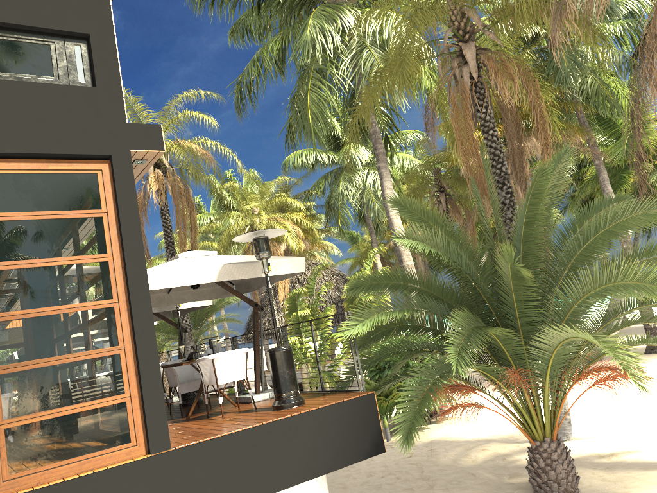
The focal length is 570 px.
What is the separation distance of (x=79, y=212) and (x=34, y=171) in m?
0.55

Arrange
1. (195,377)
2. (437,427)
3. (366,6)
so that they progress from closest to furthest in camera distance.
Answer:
1. (195,377)
2. (437,427)
3. (366,6)

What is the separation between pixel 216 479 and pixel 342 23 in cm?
1220

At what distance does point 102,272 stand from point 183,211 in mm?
15981

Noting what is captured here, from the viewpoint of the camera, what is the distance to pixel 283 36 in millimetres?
16286

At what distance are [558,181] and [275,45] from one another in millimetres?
10707

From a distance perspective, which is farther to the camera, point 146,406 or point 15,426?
point 146,406

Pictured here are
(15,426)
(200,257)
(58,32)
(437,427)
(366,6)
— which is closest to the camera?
(15,426)

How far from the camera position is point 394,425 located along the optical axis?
14281 mm

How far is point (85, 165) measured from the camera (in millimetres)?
5637

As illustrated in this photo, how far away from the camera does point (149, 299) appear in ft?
18.4

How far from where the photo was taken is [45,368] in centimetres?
505

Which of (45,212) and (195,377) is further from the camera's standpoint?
(195,377)

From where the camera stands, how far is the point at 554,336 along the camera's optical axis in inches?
260

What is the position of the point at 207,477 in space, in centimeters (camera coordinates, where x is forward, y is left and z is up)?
(552, 117, -234)

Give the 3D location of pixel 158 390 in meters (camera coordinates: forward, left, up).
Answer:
(5.45, 1.63, -1.48)

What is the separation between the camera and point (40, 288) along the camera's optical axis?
518cm

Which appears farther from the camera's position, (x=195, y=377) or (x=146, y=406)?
(x=195, y=377)

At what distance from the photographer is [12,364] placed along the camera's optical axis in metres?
4.91

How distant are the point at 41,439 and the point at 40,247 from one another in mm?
1694

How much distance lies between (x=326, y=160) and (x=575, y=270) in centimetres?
2576

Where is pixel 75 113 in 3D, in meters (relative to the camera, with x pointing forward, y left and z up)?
(5.63, 2.50, 1.20)

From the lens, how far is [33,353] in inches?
198
